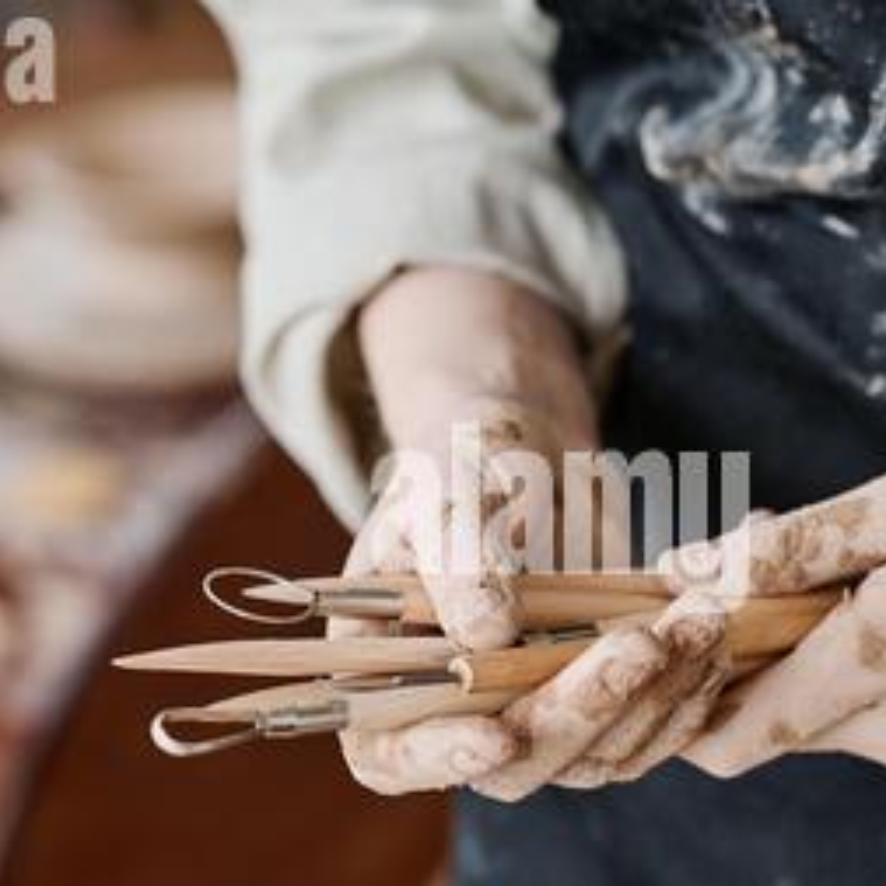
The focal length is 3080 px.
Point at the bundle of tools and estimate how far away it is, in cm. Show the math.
Location: (418, 653)
Endpoints: (124, 667), (838, 597)
Size in the image = √((838 - 124)² + (667 - 597)²) = 717 px
Real size ≈ 19.5 cm
Distance from the camera = focal length × real size / size in the image = 3080 × 19.5 / 717 = 83.8 cm
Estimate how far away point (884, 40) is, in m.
0.914
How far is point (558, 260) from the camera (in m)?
1.038
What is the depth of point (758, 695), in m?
0.882
